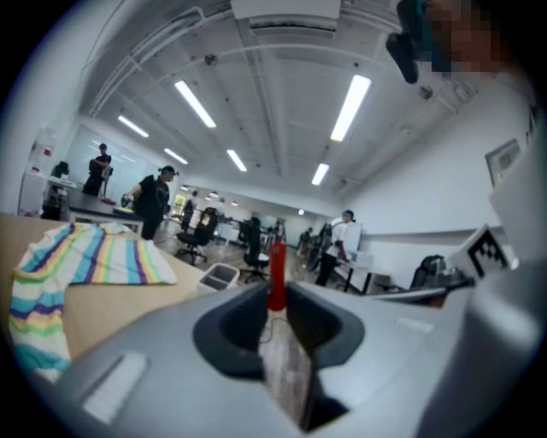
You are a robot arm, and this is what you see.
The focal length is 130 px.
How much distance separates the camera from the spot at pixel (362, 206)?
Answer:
Maybe 335 centimeters.
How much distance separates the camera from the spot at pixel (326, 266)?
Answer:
Maybe 209 centimeters.
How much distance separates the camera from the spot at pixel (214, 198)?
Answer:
Maybe 506 centimeters.
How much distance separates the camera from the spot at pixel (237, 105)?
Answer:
Maybe 245 centimeters.
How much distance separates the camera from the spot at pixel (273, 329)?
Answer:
Maybe 107 centimeters.
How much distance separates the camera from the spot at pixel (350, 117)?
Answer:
Maybe 143 centimeters.
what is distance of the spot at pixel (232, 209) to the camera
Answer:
Roughly 514 centimeters.
